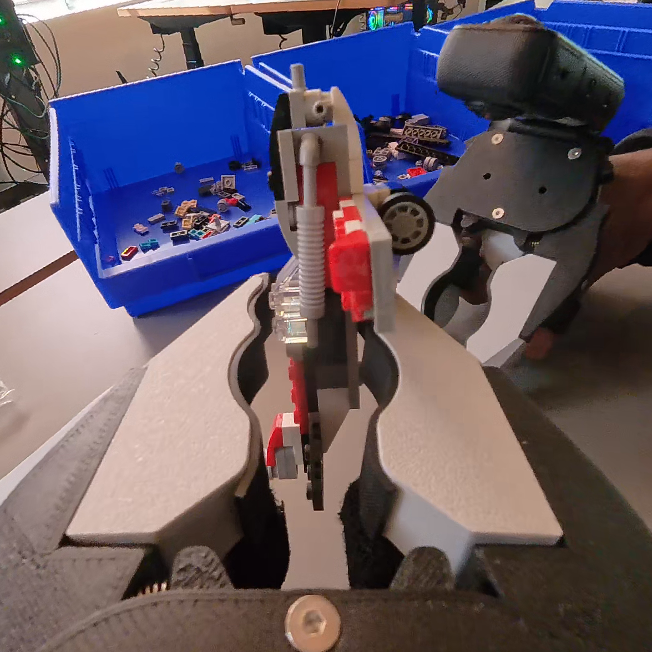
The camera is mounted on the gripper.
Okay, the spot at (435, 354) versus the spot at (125, 444): which one's closer to the camera?
the spot at (125, 444)

I'd like the distance from the camera to the spot at (121, 385).
~3.5 inches

how far away is the spot at (318, 45) from the camera in this shot
~20.7 inches

Relative to the camera, is the spot at (168, 308) farther off than the spot at (276, 117)? Answer yes or no.
yes

Need depth of the spot at (316, 374) from the camera.
~4.8 inches

